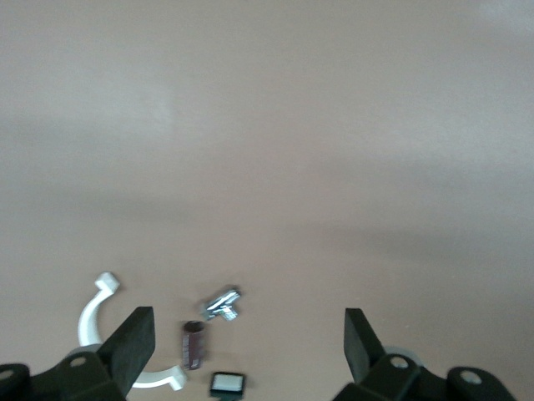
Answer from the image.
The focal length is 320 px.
camera to the white curved bracket at pixel (93, 322) distance pls
(Unit: centimeters) Leave out the unit.
Answer:
46.9
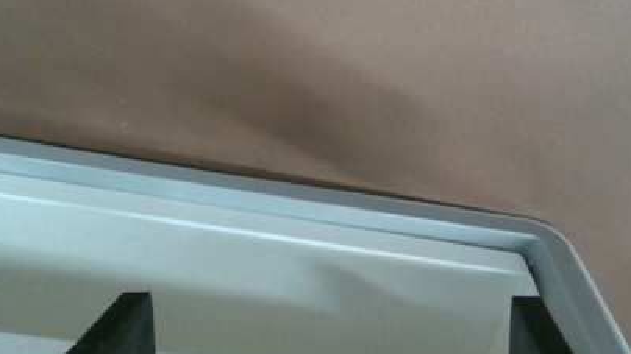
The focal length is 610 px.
camera to the drawer at pixel (256, 242) distance pls
(Unit: centimeters) Leave out the unit.
Answer:
20.3
